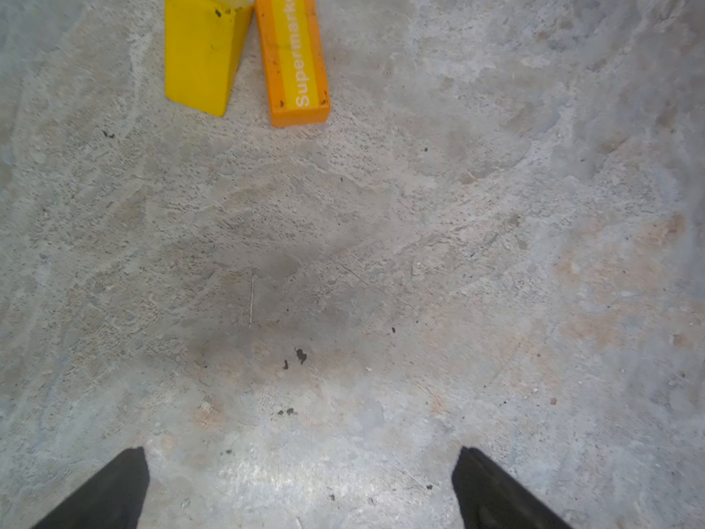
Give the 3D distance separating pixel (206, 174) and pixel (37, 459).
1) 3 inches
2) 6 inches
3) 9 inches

2

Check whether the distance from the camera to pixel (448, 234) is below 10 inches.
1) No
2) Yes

2

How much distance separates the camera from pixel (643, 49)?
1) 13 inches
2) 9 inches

2

